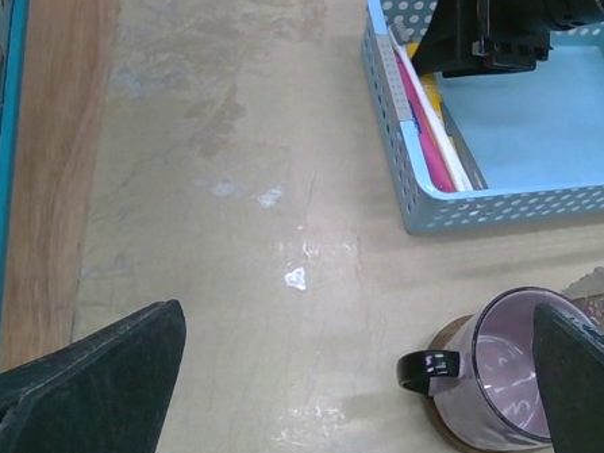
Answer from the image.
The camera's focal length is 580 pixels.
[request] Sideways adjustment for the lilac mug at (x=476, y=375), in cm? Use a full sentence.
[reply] The left/right gap between the gripper fingers and the lilac mug at (x=476, y=375) measures 5.7 centimetres to the right.
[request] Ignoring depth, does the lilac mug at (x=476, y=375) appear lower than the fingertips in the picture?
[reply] Yes.
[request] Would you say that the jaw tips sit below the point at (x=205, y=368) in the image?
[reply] No.
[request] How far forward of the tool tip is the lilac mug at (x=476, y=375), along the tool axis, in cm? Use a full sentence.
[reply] Depth-wise, along the approach, the lilac mug at (x=476, y=375) lies in front of the fingers by 6.8 centimetres.
